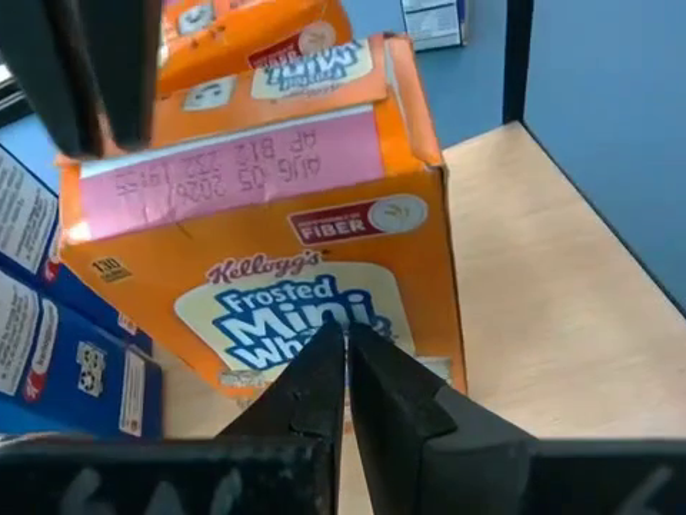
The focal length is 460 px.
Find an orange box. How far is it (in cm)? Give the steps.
Location: (259, 229)
Endpoints: (64, 249), (446, 211)
Apparent size = √((446 − 64)² + (249 − 211)²) = 384 px
True size ≈ 6.8 cm
Distance = focal length × true size ÷ apparent size = 460 × 6.8 ÷ 384 = 8.1 cm
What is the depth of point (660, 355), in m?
0.153
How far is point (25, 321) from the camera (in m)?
0.140
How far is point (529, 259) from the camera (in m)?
0.185
